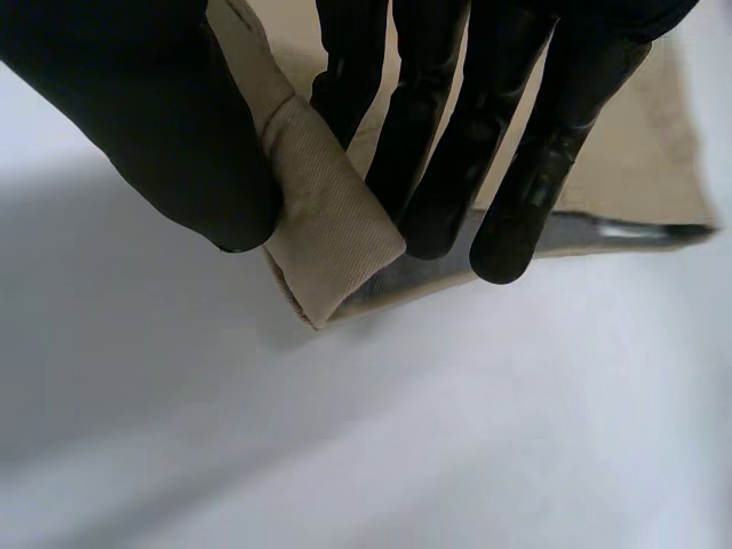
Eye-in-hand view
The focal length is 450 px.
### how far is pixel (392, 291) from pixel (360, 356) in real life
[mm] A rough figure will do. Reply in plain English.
Somewhere around 31 millimeters.

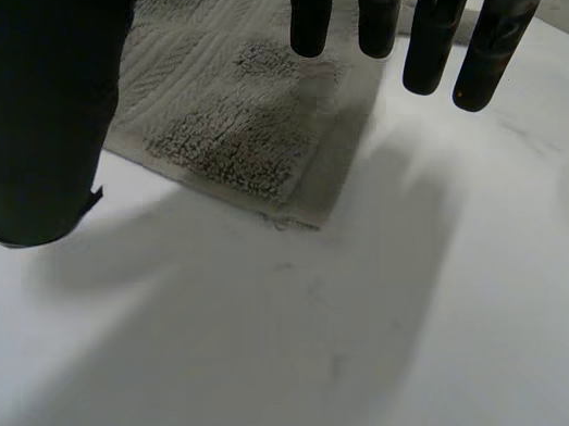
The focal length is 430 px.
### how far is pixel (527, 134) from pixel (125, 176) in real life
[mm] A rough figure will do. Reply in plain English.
Somewhere around 233 millimeters.

